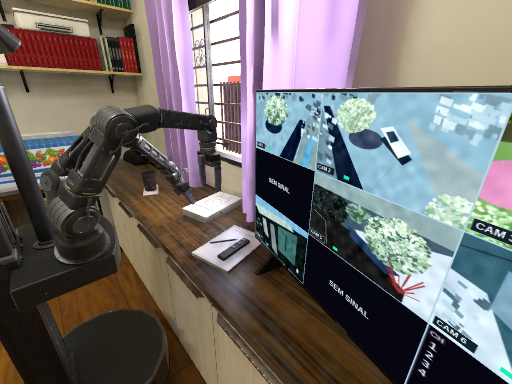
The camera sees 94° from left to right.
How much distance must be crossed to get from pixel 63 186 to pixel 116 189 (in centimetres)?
122.9

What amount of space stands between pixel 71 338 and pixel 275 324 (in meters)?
1.183

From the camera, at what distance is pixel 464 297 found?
0.389m

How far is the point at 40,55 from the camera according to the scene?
1837 millimetres

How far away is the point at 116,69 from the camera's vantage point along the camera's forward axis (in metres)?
2.177

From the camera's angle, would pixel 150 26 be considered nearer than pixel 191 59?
No

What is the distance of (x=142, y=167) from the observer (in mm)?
2349

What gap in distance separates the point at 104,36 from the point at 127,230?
1.860 meters

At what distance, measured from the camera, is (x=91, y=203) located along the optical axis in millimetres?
721

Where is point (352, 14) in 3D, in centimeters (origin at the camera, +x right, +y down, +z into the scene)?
(30.4, -56.0, 75.6)

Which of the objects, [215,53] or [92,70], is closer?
[92,70]

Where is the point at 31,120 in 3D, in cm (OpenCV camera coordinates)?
(-195.2, -62.2, 208.5)

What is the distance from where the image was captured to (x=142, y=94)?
2.482 m

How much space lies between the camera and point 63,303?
176.2cm

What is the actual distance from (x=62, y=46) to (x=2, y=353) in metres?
2.165

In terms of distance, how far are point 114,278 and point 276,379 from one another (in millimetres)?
1839

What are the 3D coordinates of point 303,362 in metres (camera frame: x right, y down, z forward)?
(0.130, 0.466, 0.656)

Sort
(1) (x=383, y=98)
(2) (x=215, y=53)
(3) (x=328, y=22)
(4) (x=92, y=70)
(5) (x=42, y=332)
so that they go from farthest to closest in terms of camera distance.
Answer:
1. (2) (x=215, y=53)
2. (4) (x=92, y=70)
3. (5) (x=42, y=332)
4. (3) (x=328, y=22)
5. (1) (x=383, y=98)

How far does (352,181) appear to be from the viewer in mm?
551

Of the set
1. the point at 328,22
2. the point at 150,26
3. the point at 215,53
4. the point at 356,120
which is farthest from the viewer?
the point at 215,53

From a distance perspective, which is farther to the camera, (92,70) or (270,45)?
(92,70)

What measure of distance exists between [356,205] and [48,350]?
1196 mm

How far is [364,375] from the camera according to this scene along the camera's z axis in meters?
0.627
